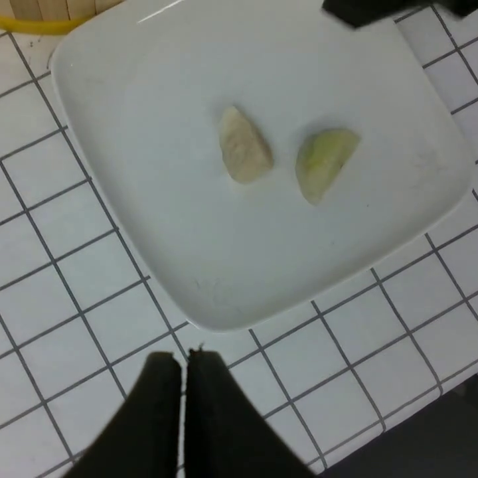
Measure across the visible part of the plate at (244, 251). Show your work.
Actual size ≈ 23.5 cm
Edges: (113, 210), (406, 44)
Apparent size = √((406 − 113)² + (210 − 44)²) = 337 px
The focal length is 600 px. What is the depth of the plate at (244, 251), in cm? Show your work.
Depth = focal length × actual size / apparent size = 600 × 23.5 / 337 = 41.8 cm
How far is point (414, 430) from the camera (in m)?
0.75
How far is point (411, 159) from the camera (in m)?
0.42
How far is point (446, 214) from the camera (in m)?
0.40
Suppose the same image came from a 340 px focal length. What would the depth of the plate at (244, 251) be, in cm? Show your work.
Depth = focal length × actual size / apparent size = 340 × 23.5 / 337 = 23.7 cm
